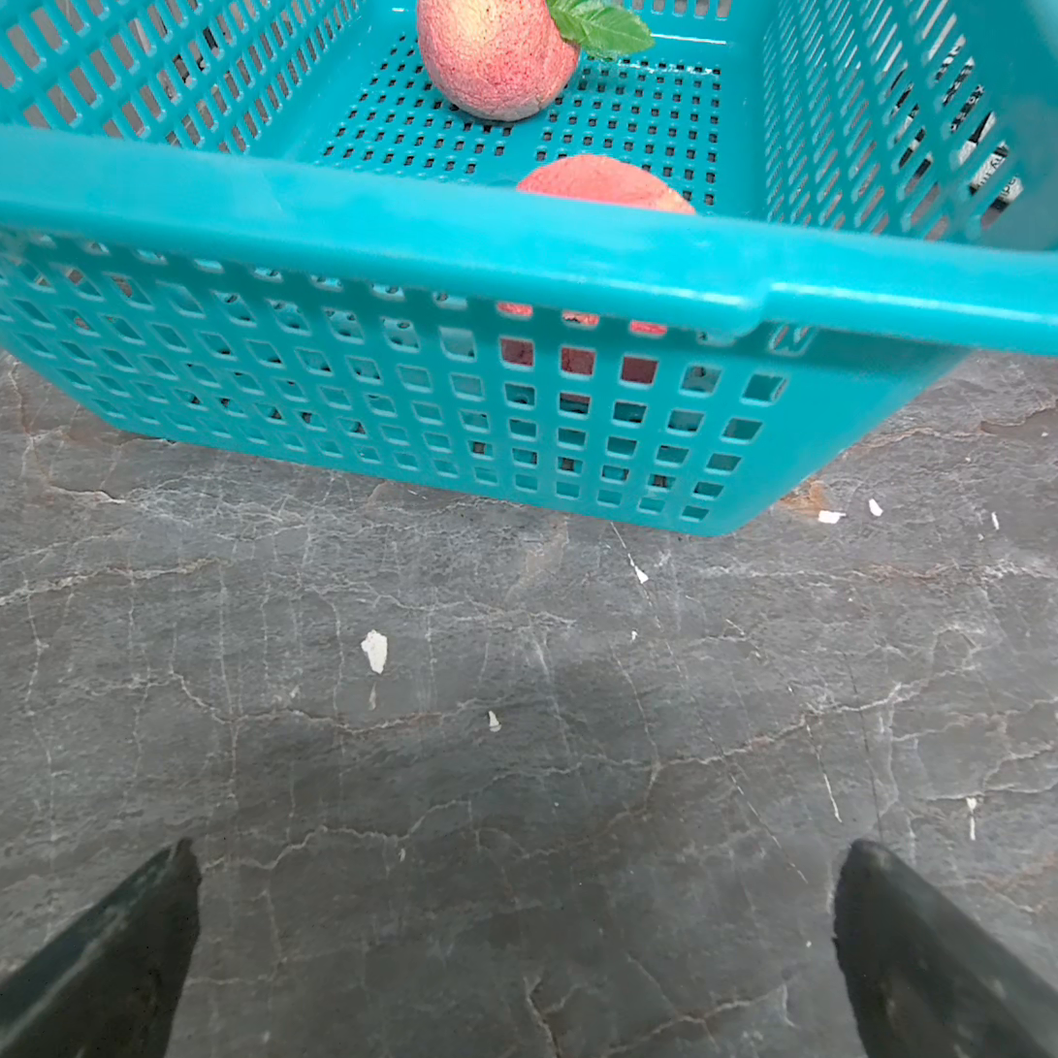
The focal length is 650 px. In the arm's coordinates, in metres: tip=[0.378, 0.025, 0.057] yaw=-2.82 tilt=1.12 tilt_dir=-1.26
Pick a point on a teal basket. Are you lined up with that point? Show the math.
Teal basket: pixel (167, 167)
Going straight down, the gripper lands at: (516, 934)
Error right in the picture ≈ -0.045 m
Error up in the picture ≈ 0.069 m
Picture right, in the arm's axes = (cos(yaw), sin(yaw)) = (cos(-2.82), sin(-2.82)) = (-0.949, -0.316)
Picture up, in the arm's axes = (-sin(yaw), cos(yaw)) = (0.316, -0.949)
Move = error right × picture right + error up × picture up = -0.045 × (-0.949, -0.316) + 0.069 × (0.316, -0.949) = (0.065, -0.051) m
Goal = tip + move = (0.378, 0.025) + (0.065, -0.051) = (0.443, -0.026) m
Distance to move = √(0.065² + (-0.051)²) = 0.083 m
Lined up (within 0.02 m)? 0.083 ≥ 0.02, so no
